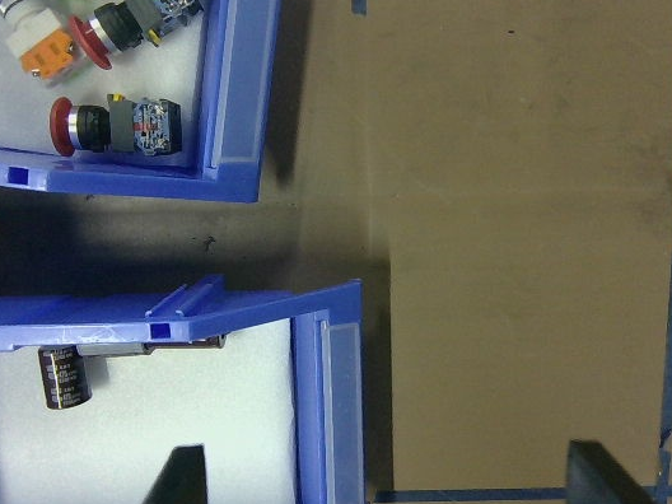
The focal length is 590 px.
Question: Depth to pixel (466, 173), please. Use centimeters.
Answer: Approx. 43.5 centimeters

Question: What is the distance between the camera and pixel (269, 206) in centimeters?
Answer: Approx. 44.2 centimeters

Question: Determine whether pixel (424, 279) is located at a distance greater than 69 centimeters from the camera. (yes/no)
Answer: No

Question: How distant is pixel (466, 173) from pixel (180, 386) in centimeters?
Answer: Approx. 26.3 centimeters

